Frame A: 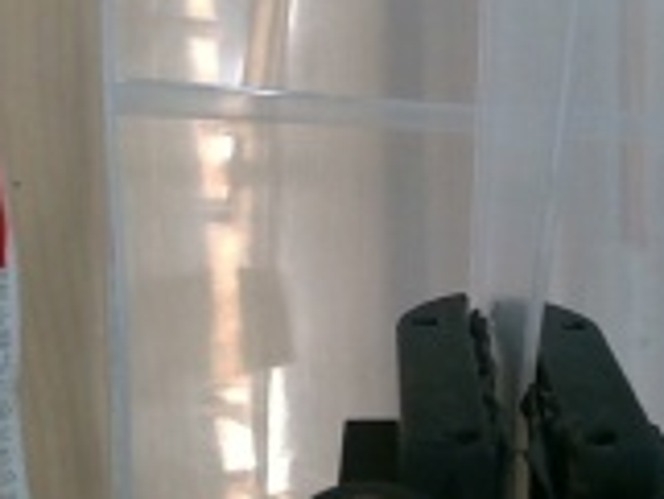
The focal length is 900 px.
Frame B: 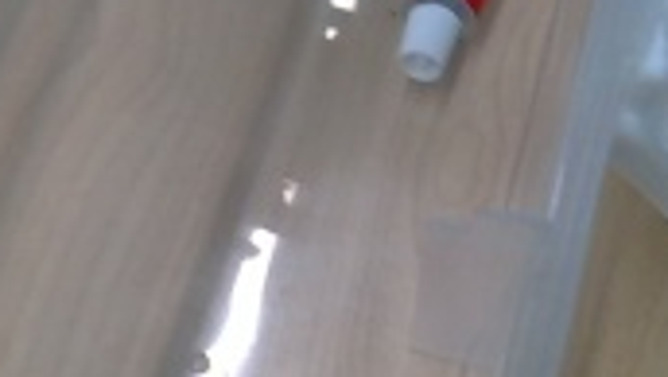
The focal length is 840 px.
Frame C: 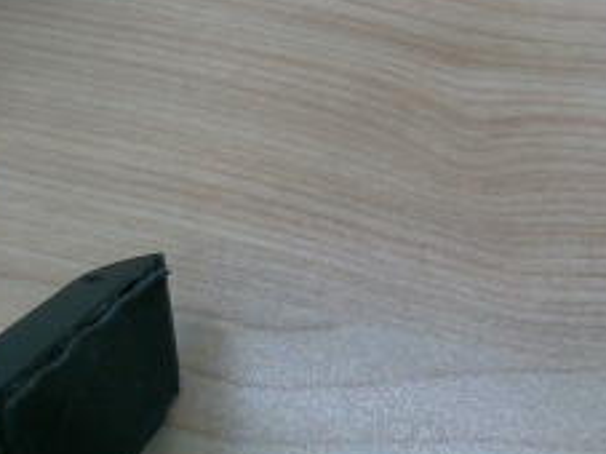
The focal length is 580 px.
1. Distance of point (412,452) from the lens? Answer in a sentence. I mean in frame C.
The distance between the lens and point (412,452) is 0.090 m.
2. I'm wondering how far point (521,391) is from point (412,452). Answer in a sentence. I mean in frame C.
Going straight from point (412,452) to point (521,391) covers 0.021 m.
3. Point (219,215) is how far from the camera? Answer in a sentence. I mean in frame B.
The distance from the camera to point (219,215) is 0.241 m.
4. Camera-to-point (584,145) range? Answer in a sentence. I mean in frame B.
From where the picture was taken, point (584,145) is about 0.244 m away.
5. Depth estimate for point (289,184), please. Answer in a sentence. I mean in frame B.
From where the picture was taken, point (289,184) is about 0.243 m away.
